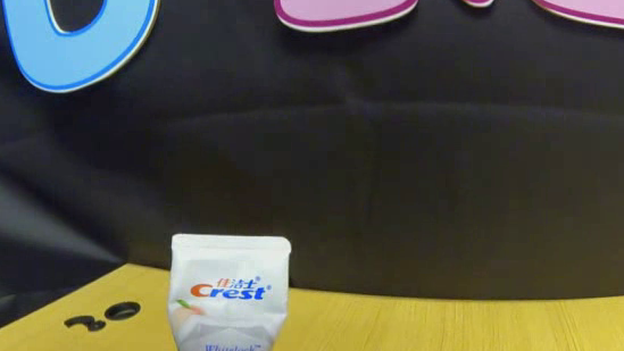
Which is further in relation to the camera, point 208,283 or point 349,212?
point 349,212

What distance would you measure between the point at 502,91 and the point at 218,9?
261 mm

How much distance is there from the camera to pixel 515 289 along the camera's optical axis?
350 millimetres

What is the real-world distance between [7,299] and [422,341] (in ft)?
2.486

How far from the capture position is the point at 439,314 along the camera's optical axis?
0.370 metres

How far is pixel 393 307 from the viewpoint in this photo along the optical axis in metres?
0.394

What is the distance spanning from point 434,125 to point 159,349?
1.230 feet

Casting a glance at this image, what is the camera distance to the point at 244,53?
31.8 centimetres

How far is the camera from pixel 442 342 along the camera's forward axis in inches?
12.56

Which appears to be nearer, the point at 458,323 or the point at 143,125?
the point at 458,323

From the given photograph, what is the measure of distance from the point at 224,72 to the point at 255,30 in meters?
0.057

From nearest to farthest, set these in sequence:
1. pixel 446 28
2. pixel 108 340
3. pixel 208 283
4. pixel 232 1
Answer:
pixel 208 283
pixel 446 28
pixel 232 1
pixel 108 340

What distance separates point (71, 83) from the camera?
0.374 metres

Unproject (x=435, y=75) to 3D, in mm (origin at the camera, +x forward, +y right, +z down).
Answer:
(283, 106, -93)

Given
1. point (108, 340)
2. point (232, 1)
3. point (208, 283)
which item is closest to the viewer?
point (208, 283)

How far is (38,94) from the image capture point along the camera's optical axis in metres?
0.412

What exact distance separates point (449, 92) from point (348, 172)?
128 millimetres

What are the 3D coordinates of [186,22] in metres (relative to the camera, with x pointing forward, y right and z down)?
(0.315, -0.111, -0.173)

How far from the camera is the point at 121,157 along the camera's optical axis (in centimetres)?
42.3

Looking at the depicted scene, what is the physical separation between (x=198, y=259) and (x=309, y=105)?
9.33 inches

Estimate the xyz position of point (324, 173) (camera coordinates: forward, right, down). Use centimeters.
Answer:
(35.8, 1.3, -0.3)

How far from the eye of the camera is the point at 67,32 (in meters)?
0.345

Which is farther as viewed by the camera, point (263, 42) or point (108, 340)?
point (108, 340)
